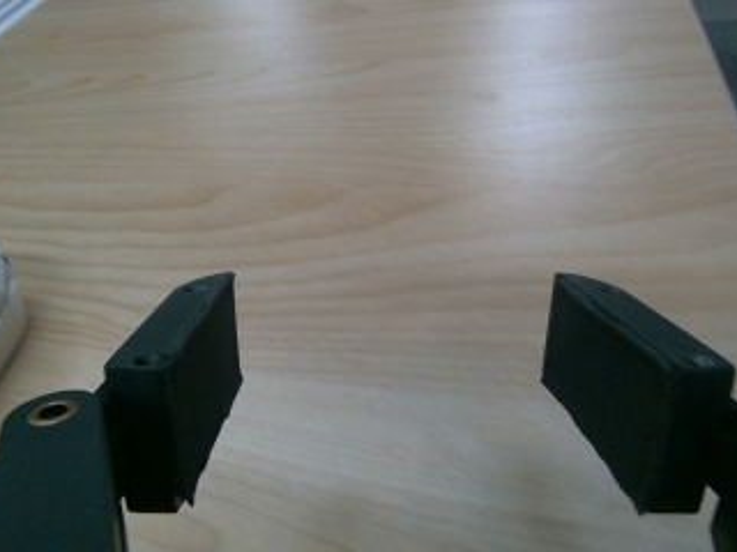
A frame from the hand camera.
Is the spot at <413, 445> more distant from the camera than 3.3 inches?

Yep

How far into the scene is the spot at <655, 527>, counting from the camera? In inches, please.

Approximately 5 inches

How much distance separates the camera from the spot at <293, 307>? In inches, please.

Approximately 7 inches

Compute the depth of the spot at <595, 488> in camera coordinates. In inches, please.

Approximately 5 inches

